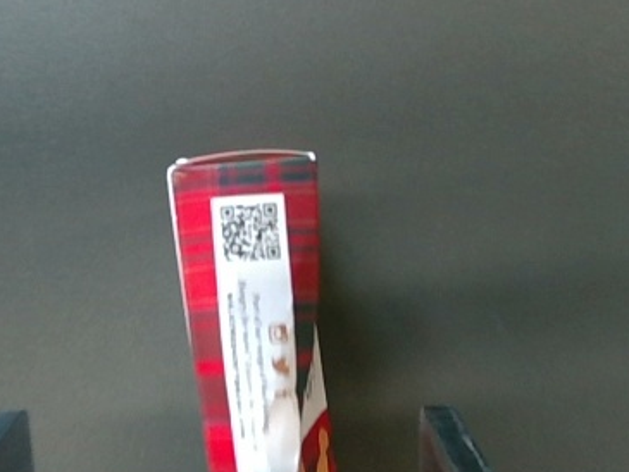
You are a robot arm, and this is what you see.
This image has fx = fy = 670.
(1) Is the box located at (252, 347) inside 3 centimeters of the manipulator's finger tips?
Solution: Yes
